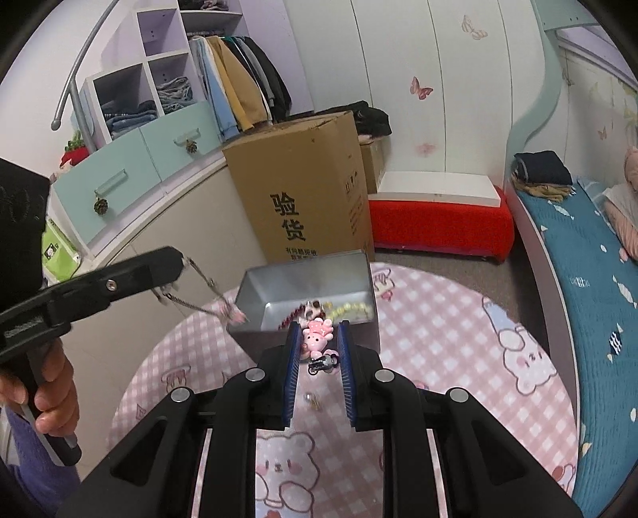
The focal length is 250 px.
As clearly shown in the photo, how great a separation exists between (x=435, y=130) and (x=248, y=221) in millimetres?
1103

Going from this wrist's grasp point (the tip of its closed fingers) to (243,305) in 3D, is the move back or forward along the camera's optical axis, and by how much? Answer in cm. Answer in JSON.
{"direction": "forward", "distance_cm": 13.6}

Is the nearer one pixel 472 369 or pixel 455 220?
pixel 472 369

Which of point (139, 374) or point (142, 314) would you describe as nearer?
point (139, 374)

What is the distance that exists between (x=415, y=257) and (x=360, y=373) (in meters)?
1.347

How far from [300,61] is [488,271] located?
1551mm

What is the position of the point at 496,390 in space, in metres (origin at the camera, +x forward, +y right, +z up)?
(0.171, 0.170, -0.120)

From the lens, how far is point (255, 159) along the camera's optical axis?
0.810m

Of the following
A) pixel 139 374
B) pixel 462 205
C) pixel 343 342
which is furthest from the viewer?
pixel 462 205

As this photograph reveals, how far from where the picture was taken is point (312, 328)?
0.447 feet

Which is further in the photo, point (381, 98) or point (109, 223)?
point (381, 98)

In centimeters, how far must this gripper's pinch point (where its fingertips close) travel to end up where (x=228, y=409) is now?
7.4

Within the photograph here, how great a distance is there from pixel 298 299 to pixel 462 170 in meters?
1.358

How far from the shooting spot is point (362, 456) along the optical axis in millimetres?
166

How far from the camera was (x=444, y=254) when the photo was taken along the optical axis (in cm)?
128.0

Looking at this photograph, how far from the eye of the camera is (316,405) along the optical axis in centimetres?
21.5

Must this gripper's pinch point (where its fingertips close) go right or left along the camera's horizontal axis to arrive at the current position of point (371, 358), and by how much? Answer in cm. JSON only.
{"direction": "right", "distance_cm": 1.9}

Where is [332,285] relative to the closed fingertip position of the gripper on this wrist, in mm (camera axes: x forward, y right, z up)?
(170, 14, 14)

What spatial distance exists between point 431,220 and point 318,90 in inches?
38.15

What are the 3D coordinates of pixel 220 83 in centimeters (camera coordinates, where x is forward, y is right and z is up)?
(77.7, -42.7, 78.7)

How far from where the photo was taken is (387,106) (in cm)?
110.8

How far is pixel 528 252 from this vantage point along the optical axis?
79.4cm

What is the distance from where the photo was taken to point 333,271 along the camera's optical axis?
28.4cm

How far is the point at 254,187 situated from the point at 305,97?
0.724 metres

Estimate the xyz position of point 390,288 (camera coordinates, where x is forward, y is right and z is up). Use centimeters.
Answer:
(30.4, 8.9, -2.7)

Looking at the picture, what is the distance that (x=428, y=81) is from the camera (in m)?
0.917

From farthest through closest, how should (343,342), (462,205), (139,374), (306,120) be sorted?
(462,205), (306,120), (139,374), (343,342)
